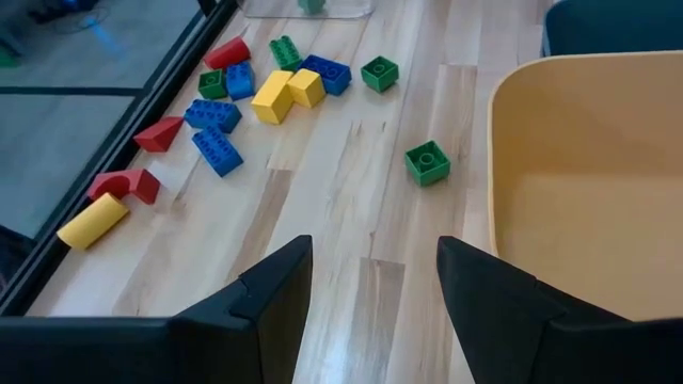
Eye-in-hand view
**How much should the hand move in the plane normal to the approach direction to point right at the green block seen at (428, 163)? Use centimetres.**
right 6.6 centimetres, then down 2.6 centimetres

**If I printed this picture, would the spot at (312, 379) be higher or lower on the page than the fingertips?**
lower

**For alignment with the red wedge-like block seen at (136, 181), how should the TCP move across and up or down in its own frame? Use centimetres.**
left 23.4 centimetres, then down 5.6 centimetres

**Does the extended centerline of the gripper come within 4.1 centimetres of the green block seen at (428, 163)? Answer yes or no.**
no

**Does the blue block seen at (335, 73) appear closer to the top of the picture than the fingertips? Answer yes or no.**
yes

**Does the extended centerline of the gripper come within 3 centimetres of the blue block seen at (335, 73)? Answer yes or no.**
no

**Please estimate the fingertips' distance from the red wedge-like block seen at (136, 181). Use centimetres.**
34.8 centimetres

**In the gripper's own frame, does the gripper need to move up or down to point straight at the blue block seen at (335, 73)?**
up

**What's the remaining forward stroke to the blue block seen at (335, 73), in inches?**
13.6 inches

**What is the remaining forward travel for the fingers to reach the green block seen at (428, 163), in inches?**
8.4 inches

